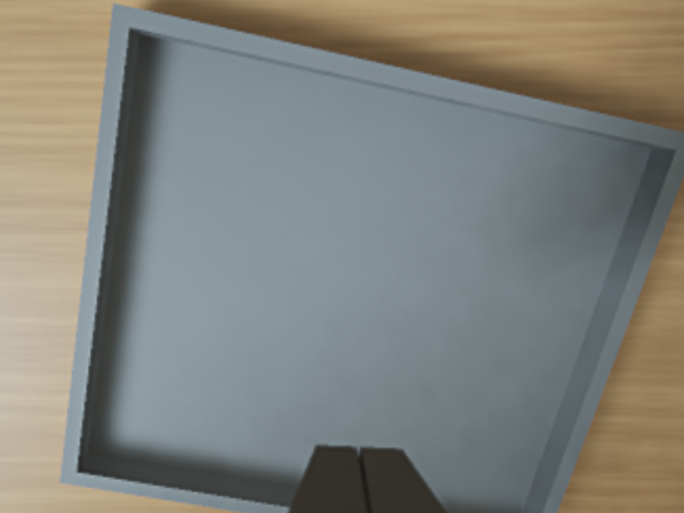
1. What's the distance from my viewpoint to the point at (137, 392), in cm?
The point at (137, 392) sits about 16.0 cm away.
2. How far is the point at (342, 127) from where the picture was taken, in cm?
Looks like 15.0 cm.
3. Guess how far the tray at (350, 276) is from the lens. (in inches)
Depth: 6.2 in.
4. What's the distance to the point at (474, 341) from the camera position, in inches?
6.5 in or so.
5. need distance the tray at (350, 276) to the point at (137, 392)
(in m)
Estimated: 0.068 m.
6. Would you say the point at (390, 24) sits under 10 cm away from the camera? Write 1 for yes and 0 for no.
0
